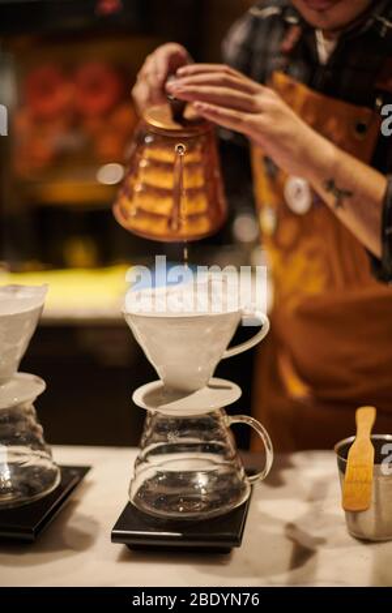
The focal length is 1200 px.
Give the depth of the wooden scoop near (359, 464) relative to the camera. Tell me briefly.
Approximately 1.14 metres.
please estimate depth for the kettle lid near (174, 124)
Tell me briefly.
That's 1.31 metres.
Identify the one closer to the camera: the black scale platform near (180, 531) or the copper gooseneck kettle near (173, 178). Tell me briefly.
The black scale platform, it seems.
Is the paper coffee filter near (187, 296) nearer than 2 metres to the camera or not? (Y/N)
Y.
Estimate the distance between the camera and point (326, 261). Tell me briefly.
I'd estimate 1.71 metres.
